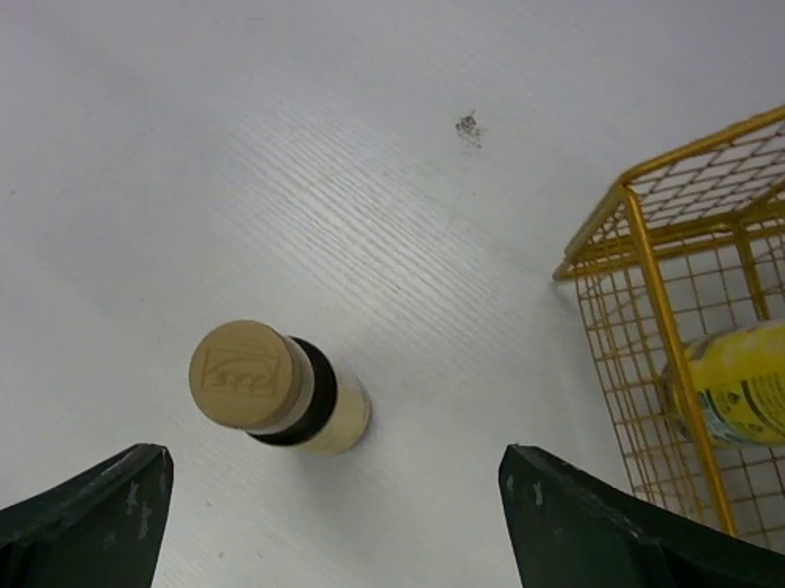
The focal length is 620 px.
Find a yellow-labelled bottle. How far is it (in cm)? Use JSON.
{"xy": [760, 391], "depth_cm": 18.1}
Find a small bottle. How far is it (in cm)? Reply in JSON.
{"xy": [268, 383], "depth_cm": 15.5}
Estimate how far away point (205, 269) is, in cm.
31.9
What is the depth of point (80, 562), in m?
0.101
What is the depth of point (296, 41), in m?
0.328
